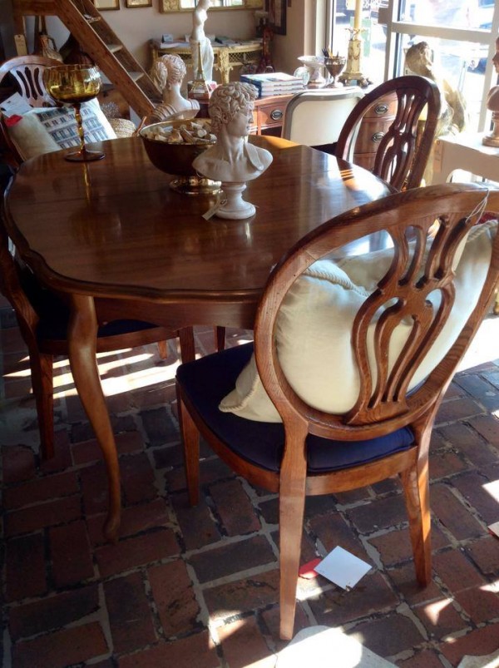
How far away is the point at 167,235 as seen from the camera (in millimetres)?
1401

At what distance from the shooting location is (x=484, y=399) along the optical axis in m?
2.13

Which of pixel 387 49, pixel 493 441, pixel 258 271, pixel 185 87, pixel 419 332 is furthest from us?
pixel 185 87

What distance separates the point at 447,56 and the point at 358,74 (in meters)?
0.60

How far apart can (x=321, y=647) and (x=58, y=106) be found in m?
2.76

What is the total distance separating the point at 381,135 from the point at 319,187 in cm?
197

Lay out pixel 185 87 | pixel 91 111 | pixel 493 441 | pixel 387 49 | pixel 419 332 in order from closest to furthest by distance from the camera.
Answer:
1. pixel 419 332
2. pixel 493 441
3. pixel 91 111
4. pixel 387 49
5. pixel 185 87

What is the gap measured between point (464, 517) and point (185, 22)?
528 cm

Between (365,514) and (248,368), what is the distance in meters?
0.79

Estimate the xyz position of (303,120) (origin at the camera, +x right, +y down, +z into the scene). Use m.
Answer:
(0.28, -1.13, 3.12)

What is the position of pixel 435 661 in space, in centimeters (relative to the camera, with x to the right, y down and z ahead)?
(41, 72, 130)

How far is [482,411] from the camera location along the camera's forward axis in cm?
207

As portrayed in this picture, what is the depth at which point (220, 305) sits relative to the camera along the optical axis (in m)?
1.16

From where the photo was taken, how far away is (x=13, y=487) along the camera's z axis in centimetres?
181

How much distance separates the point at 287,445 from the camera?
1124 mm

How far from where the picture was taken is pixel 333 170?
184cm

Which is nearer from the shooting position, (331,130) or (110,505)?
(110,505)

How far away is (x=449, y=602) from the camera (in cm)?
143

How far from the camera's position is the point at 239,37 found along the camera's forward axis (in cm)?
568

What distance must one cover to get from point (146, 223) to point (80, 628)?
38.7 inches

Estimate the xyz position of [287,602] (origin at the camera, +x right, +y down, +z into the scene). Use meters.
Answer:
(0.08, 0.59, 1.29)

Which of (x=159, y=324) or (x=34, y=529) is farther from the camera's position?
(x=34, y=529)

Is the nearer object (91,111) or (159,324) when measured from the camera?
(159,324)
